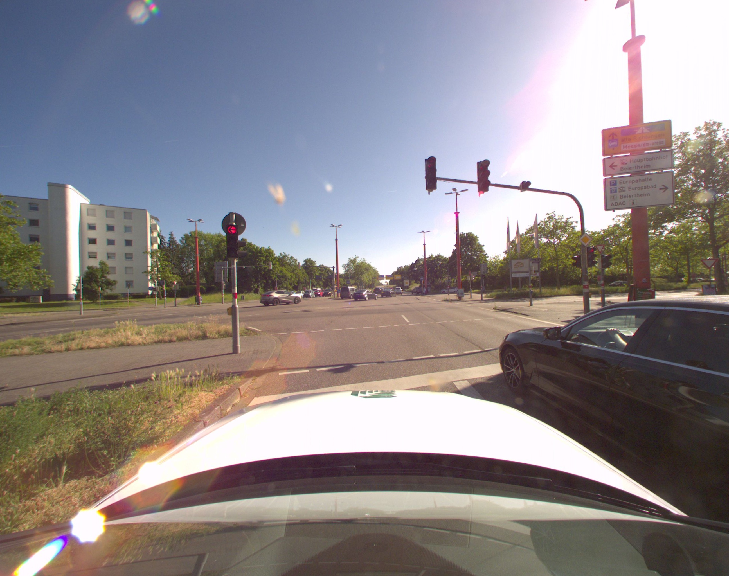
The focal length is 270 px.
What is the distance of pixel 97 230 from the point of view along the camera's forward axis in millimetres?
53123

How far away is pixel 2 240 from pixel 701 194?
70.8 meters

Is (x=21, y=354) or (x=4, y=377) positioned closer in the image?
(x=4, y=377)

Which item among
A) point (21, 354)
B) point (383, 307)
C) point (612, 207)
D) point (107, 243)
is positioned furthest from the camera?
point (107, 243)

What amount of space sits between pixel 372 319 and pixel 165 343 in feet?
27.0

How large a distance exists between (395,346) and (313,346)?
2.21 m

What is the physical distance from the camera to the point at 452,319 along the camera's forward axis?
508 inches

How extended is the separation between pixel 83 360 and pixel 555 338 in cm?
973

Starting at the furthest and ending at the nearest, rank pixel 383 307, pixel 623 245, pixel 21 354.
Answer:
1. pixel 623 245
2. pixel 383 307
3. pixel 21 354

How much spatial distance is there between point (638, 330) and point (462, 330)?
7.66 meters

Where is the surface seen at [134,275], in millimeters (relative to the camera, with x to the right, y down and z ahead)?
(-48171, -2137, 55893)

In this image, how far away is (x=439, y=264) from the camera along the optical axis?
7211 cm

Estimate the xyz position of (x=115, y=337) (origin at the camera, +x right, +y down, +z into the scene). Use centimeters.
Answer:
(-813, 163, 873)

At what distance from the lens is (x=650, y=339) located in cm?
213

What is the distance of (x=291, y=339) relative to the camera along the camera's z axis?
8.57m

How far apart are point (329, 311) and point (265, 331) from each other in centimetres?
840

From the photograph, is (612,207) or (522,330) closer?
(522,330)

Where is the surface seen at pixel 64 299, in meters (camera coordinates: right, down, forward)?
(-53.44, 2.24, 47.76)

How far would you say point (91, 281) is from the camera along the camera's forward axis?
143ft

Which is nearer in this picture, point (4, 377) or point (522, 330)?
point (522, 330)

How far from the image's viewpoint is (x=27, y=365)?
633 cm

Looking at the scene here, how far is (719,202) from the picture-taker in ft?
66.0

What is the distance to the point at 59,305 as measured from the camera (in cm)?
4116
